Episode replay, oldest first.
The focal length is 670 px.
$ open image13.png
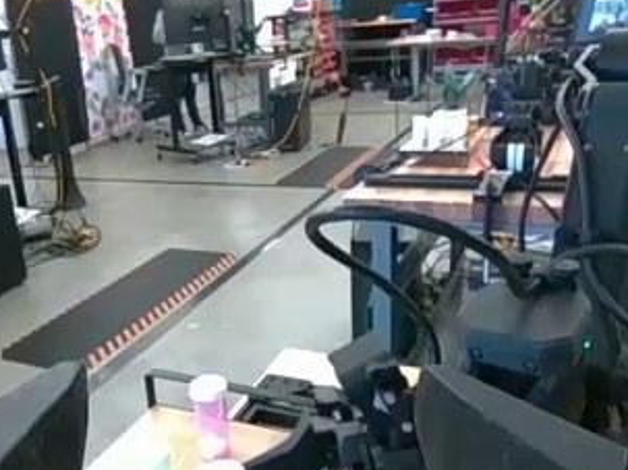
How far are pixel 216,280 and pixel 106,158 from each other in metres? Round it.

Close to 3.0m.

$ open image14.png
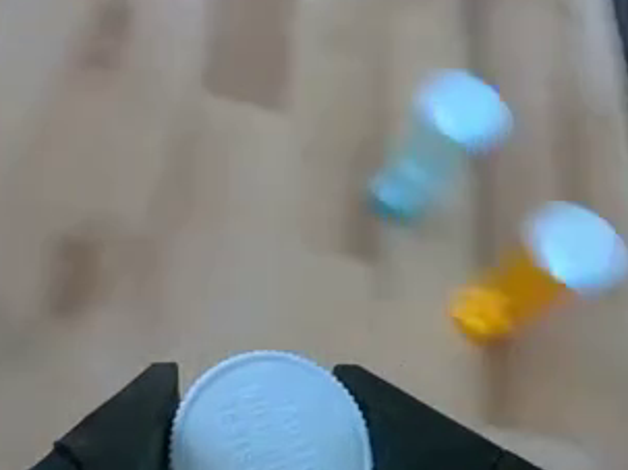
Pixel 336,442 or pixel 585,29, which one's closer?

It looks like pixel 336,442 is nearer.

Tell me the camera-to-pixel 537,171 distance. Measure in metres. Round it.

Close to 0.3m.

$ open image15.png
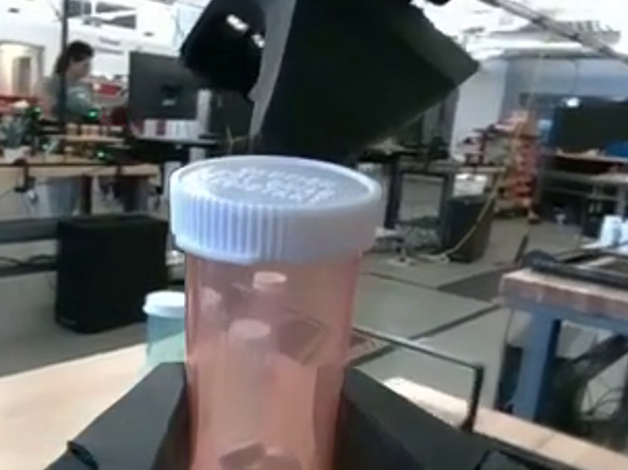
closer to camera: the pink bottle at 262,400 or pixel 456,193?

Should be the pink bottle at 262,400.

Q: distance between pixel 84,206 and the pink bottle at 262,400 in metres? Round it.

approx 3.6m

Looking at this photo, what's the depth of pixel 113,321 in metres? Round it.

The depth is 3.2m.

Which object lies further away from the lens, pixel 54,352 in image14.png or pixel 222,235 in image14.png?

My answer is pixel 222,235 in image14.png.

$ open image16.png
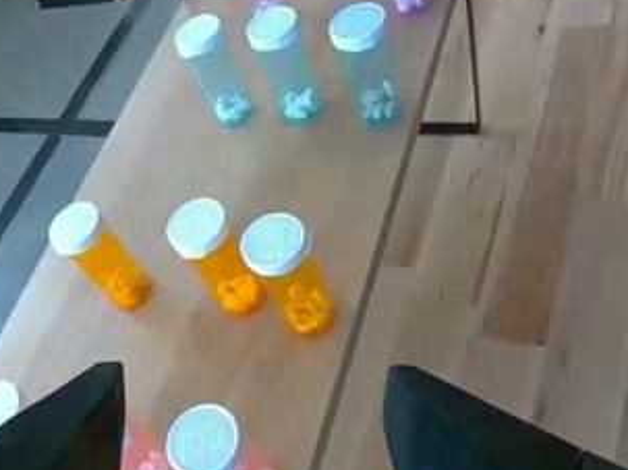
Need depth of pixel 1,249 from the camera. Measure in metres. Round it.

That's 1.9m.

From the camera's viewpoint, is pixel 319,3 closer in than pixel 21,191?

yes

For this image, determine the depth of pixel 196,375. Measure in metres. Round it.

Roughly 0.3m.

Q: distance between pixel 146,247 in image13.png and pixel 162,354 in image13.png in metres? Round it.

Estimated: 1.3m.

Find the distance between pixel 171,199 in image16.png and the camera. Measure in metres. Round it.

Estimated at 0.4m.

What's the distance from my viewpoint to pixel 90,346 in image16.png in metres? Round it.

Depth: 0.3m.

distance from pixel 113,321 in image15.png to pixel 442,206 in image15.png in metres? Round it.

3.1m or so.

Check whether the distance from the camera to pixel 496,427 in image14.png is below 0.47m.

yes

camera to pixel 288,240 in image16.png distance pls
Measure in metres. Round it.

It's roughly 0.3m from the lens.

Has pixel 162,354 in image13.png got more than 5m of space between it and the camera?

no

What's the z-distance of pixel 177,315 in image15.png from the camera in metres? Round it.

That's 0.3m.

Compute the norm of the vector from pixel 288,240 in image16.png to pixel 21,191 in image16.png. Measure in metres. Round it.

They're about 2.0m apart.

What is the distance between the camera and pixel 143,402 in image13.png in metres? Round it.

Looks like 2.3m.

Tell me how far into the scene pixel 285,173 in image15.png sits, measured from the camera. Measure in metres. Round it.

That's 0.1m.

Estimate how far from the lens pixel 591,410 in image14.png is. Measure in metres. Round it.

Roughly 0.3m from the viewpoint.

